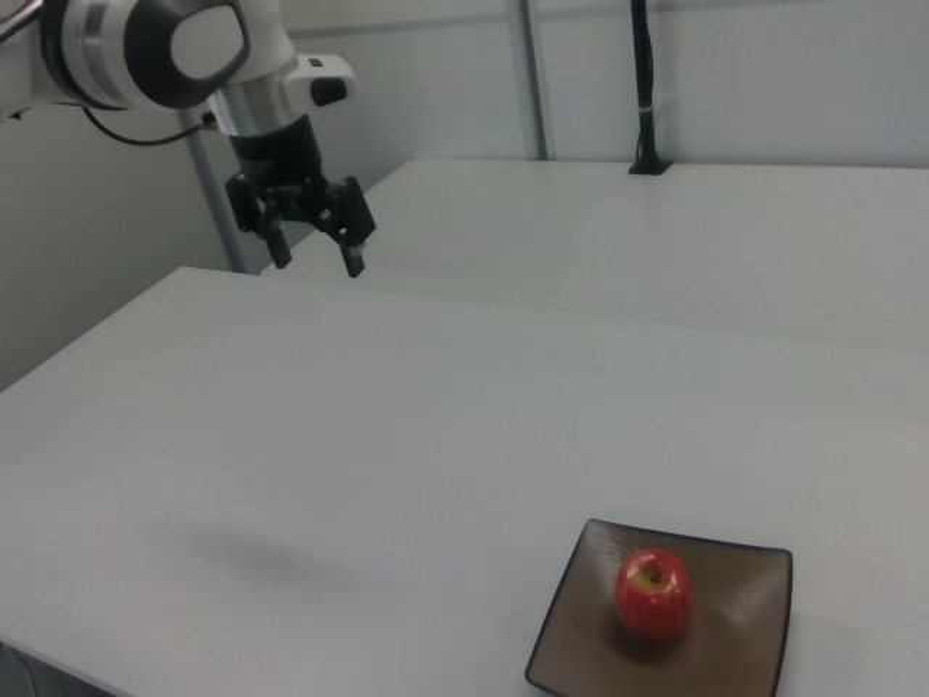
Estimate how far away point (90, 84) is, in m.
0.683
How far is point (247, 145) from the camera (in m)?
0.790
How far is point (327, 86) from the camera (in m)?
0.780
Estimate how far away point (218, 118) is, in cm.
77.8
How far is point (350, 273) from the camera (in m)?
0.881
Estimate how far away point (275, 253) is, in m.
0.911
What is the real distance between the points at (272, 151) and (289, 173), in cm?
2.6
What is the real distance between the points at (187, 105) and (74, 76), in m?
0.089
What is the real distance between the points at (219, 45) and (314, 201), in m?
0.188
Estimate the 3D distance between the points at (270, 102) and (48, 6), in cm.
18.2
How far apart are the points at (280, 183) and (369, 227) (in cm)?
9.4
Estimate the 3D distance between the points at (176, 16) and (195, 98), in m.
0.062
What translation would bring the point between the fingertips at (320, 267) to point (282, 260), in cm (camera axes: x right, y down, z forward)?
-4.1, -0.9, 1.1
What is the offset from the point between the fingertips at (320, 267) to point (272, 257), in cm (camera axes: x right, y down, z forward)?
-5.1, -1.1, 0.5
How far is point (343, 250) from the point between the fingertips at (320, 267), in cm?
5.9
